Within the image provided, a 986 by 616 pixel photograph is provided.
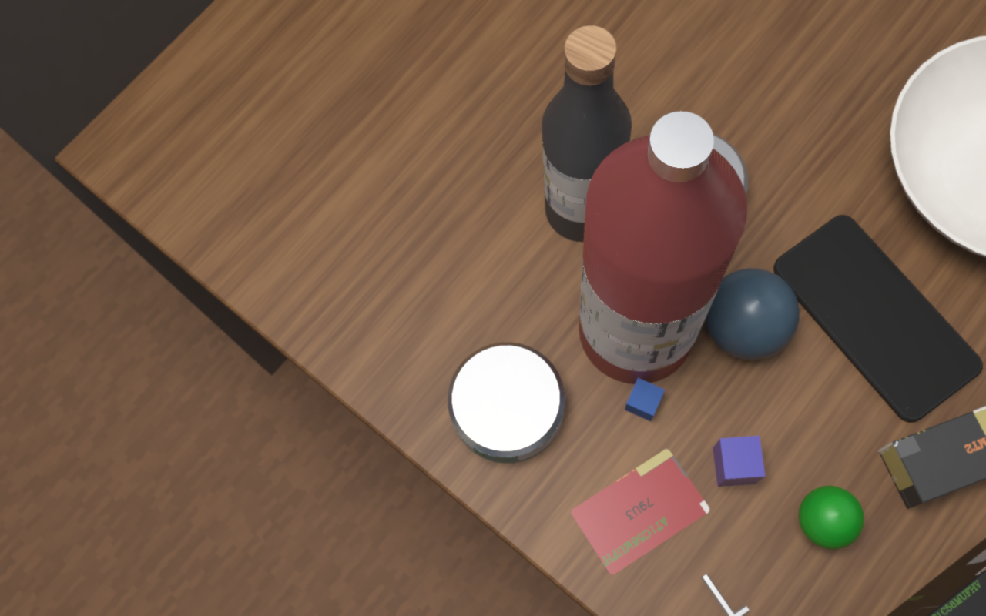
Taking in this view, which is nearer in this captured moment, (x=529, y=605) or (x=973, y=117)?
(x=973, y=117)

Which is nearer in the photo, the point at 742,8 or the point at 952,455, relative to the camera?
the point at 952,455

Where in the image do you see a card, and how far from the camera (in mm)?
(639,511), 742 mm

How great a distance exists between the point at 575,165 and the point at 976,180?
13.47 inches

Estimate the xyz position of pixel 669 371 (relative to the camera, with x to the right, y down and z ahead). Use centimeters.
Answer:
(13.0, 4.7, 75.7)

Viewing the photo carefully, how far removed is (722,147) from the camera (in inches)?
31.06

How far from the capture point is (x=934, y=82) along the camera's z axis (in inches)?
31.22

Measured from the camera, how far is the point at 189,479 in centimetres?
149.4

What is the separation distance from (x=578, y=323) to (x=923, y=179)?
29.1cm

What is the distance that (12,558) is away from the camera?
147.5cm

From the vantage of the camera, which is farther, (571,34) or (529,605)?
(529,605)

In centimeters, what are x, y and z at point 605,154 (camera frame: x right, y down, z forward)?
(7.3, -10.1, 67.4)

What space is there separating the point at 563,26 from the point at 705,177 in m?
0.402

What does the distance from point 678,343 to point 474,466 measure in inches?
7.25

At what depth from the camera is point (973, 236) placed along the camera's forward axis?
778mm

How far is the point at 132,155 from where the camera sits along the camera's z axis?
859 millimetres

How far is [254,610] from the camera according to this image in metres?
1.431

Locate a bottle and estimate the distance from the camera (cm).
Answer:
[581, 128], 65.4 cm

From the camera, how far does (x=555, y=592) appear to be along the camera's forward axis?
1.413m
